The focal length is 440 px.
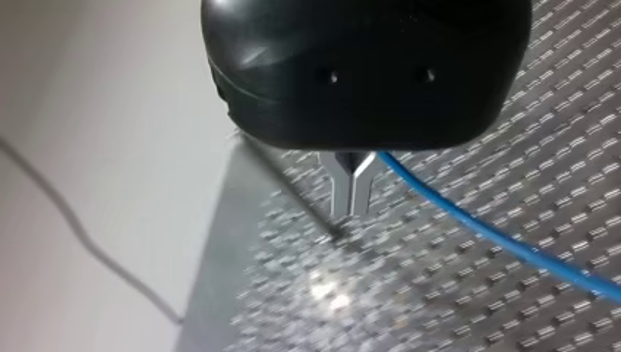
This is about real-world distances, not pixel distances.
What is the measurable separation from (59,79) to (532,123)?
1.743 feet

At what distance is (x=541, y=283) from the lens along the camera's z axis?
292 mm

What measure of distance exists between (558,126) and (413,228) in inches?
5.12

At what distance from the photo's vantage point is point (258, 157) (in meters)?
0.404

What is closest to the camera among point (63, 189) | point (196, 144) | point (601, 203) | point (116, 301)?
point (601, 203)

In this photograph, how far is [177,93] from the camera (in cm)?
47.8

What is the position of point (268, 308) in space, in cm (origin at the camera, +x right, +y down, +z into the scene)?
(-3.6, 9.2, 34.5)

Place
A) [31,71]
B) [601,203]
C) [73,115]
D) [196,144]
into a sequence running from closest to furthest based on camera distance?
[601,203]
[196,144]
[73,115]
[31,71]

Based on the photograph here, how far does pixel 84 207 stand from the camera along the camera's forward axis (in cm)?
45.2

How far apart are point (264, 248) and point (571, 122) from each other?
0.831ft

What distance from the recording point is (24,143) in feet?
1.718

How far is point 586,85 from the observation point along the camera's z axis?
0.337 metres

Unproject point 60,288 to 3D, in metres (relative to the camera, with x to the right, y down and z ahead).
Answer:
(-0.239, 0.092, 0.420)

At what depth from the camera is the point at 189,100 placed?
0.468m

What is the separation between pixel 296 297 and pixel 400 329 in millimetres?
81

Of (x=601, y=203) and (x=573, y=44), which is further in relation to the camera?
(x=573, y=44)

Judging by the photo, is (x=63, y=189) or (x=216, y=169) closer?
(x=216, y=169)

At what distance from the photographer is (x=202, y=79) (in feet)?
1.564

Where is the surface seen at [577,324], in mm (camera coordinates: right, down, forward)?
(162, 84, 276)

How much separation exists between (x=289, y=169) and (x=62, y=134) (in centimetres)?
29.3

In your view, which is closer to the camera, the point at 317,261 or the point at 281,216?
the point at 317,261

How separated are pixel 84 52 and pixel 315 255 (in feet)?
1.376

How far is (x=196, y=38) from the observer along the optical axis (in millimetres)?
505
